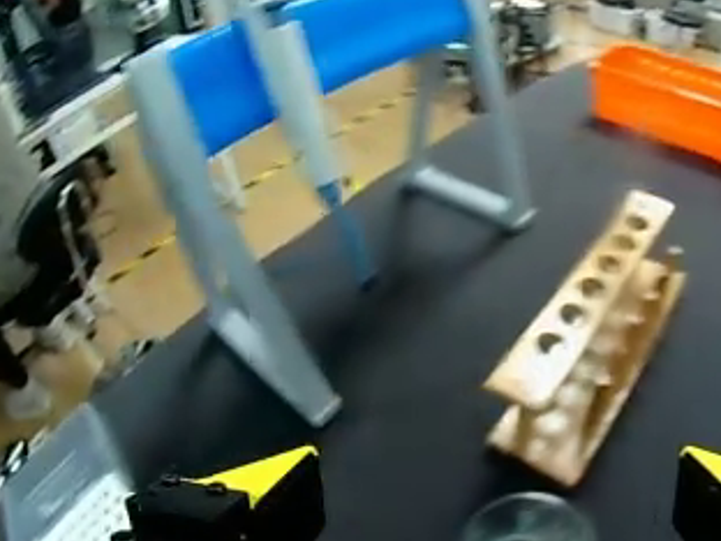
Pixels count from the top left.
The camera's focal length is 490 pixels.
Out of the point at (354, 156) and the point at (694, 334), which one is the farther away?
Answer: the point at (354, 156)
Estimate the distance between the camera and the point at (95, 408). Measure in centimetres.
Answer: 42 centimeters
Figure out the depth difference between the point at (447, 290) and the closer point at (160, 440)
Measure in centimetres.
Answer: 6 centimeters
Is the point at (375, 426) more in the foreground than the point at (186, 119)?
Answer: no
